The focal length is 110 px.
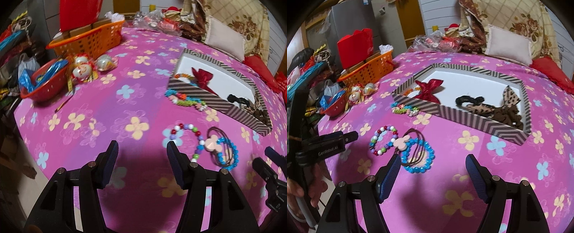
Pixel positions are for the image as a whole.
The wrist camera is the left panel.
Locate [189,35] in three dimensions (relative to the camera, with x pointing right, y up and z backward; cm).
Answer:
(37.8, 65.3, -63.3)

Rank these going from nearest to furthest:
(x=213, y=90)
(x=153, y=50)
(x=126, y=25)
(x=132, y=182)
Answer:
1. (x=132, y=182)
2. (x=213, y=90)
3. (x=153, y=50)
4. (x=126, y=25)

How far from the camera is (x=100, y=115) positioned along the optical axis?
20.0 centimetres

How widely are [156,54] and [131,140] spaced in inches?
12.59

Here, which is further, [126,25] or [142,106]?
[126,25]

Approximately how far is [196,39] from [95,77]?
863mm

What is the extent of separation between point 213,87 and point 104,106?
0.283 metres

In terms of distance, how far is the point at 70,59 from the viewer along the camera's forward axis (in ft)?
0.701

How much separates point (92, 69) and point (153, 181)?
292 mm

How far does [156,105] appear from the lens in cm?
21.4

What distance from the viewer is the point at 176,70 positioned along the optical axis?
0.266 m

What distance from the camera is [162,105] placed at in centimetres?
21.3

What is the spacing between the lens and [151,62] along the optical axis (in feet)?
1.000

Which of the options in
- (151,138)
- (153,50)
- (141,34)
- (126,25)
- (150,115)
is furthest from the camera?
(126,25)

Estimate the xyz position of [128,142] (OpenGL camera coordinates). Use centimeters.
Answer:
(-2.1, -3.9, -17.0)

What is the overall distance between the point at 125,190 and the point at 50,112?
0.246 metres

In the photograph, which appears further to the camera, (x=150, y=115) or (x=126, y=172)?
(x=150, y=115)

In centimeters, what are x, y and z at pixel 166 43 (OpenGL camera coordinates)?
(12.1, 35.2, -43.7)

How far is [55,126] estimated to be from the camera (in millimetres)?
181

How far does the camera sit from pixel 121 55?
34.0 cm

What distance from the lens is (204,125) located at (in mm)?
188

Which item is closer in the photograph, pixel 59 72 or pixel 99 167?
pixel 99 167

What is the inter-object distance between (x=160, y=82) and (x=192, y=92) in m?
0.084
